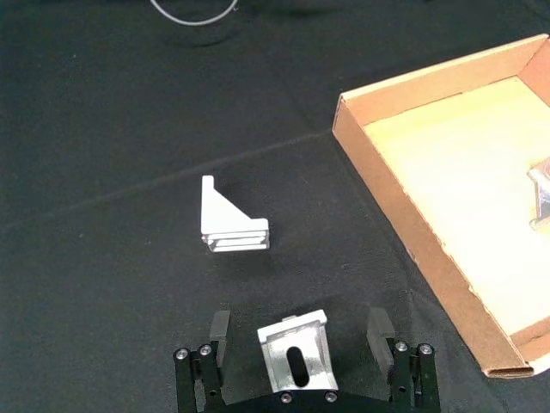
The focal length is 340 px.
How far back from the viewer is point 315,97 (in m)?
0.30

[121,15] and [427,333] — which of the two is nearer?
[427,333]

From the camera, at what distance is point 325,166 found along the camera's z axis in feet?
0.87

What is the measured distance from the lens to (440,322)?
8.31 inches

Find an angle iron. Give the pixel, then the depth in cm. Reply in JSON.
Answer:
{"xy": [295, 358], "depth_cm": 19.5}

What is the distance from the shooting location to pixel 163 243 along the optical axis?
0.758ft

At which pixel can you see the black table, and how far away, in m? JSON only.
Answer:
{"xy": [130, 130], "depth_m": 0.276}

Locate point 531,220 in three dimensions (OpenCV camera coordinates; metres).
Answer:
(0.189, 0.010, 0.246)

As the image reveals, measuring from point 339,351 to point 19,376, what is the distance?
0.608ft

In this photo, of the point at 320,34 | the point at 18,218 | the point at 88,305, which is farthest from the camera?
the point at 320,34

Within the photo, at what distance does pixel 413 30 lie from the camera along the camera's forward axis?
0.35 m

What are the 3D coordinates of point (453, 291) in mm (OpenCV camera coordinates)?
(106, 50, 199)

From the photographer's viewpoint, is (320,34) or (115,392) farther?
(320,34)

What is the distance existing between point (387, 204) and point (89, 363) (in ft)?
0.70

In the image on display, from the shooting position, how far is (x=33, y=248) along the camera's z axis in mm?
227

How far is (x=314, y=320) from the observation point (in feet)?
0.55

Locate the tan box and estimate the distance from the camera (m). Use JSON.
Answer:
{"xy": [405, 215], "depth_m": 0.220}

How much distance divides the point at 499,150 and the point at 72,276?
33.5 centimetres

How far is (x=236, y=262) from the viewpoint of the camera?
226 mm

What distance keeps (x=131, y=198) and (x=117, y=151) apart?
0.151ft
